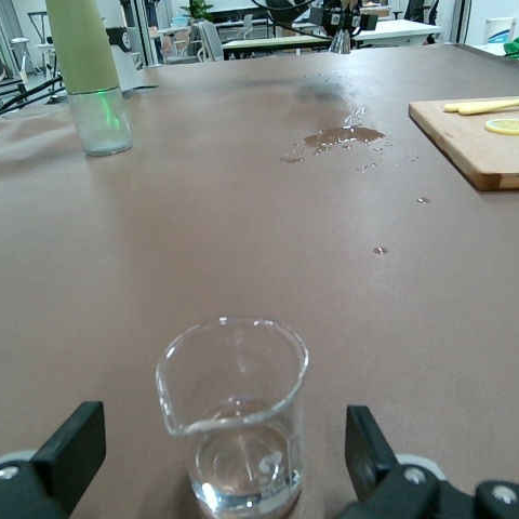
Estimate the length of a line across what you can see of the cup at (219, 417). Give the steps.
True size ≈ 6.0 cm
Endpoints: (163, 415), (302, 420)
Size in pixels = sqrt((302 - 163)^2 + (420 - 415)^2) = 139 px
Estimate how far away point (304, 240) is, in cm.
32.1
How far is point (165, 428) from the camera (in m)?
0.18
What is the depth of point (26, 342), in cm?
24.1
